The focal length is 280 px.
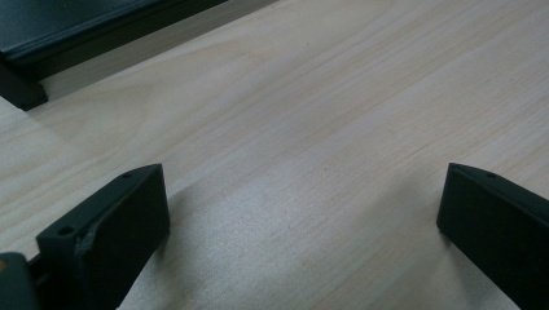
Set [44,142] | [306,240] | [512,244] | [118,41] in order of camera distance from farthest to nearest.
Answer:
1. [118,41]
2. [44,142]
3. [306,240]
4. [512,244]

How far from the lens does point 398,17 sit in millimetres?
169

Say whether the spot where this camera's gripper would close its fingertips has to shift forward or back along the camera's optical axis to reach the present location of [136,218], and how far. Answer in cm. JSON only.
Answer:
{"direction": "back", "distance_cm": 4.1}

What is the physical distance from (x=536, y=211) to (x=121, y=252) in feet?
0.31

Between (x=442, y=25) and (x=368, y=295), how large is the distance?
15.8 cm

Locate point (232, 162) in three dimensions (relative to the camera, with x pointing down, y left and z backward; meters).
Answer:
(0.003, 0.018, -0.123)

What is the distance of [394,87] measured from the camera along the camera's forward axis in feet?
0.47

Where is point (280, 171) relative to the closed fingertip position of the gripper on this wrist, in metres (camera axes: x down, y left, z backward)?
(0.000, 0.008, -0.008)

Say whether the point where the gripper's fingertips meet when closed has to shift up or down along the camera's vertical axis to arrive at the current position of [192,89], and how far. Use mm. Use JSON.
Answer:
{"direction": "up", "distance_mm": 40}

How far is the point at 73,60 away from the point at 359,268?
0.17 m

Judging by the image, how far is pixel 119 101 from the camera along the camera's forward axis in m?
0.14

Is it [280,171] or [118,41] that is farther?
[118,41]

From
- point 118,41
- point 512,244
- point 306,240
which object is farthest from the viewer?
point 118,41

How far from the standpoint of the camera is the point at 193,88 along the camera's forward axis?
14.2cm

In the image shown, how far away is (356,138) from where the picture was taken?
0.13 m

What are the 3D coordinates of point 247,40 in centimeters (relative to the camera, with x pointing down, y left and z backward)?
(-6.5, 1.4, -15.9)

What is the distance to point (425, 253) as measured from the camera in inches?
4.12

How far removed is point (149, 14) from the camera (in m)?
0.15

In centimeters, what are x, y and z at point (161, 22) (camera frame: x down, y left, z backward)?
(-7.7, 6.5, -16.1)

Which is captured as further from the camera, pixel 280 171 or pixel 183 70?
pixel 183 70

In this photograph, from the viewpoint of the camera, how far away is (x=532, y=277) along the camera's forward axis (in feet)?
0.20

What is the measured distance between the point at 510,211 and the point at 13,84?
0.628 ft

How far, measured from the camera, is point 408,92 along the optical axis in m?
0.14

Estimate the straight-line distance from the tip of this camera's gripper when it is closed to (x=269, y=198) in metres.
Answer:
0.02

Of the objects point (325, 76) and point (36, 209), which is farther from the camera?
point (325, 76)

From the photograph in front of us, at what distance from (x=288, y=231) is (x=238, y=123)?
0.06 meters

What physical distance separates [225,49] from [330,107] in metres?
0.07
